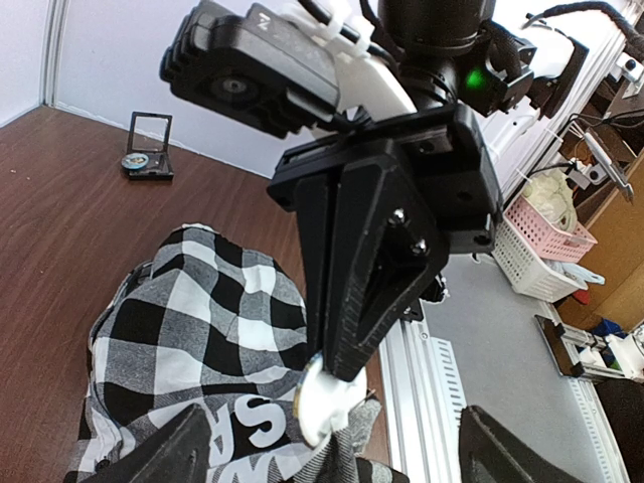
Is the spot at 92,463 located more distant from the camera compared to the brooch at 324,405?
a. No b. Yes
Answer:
b
